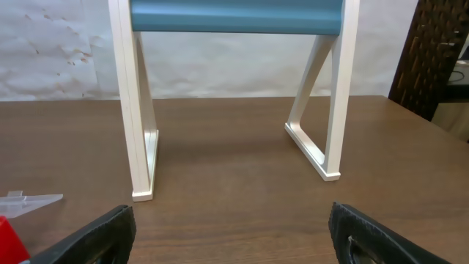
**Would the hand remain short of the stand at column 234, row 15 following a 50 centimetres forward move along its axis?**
no

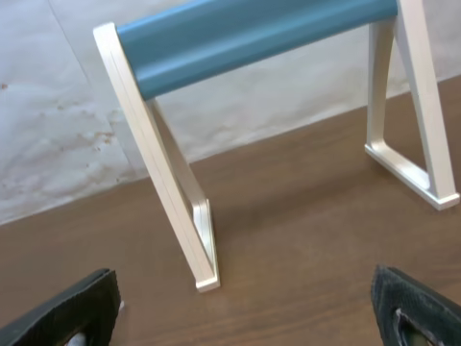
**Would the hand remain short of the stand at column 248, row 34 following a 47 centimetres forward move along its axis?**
no

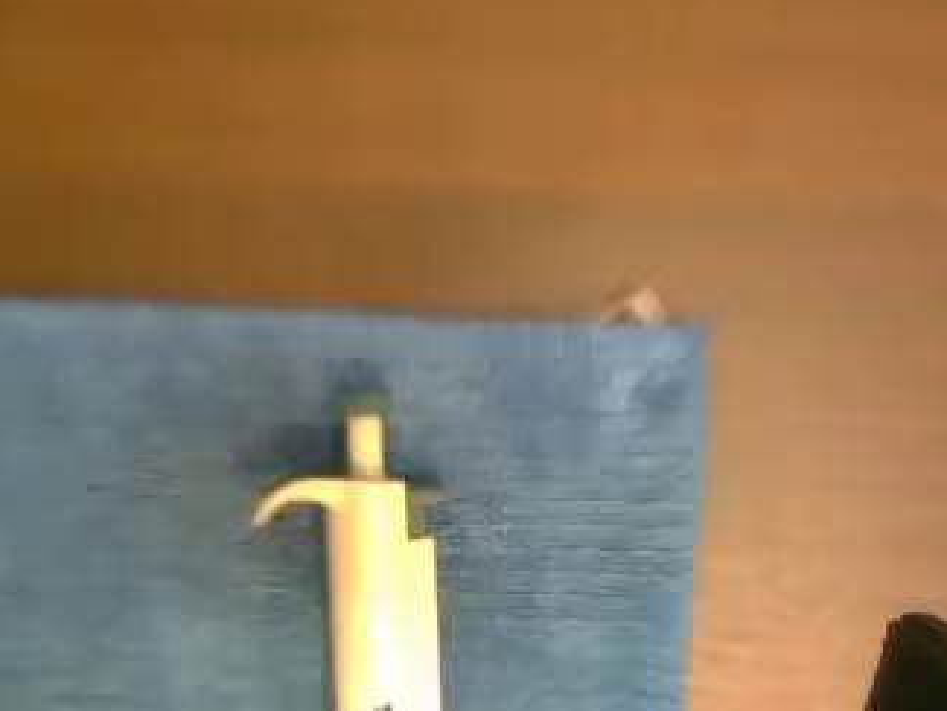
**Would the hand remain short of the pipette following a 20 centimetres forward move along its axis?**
no

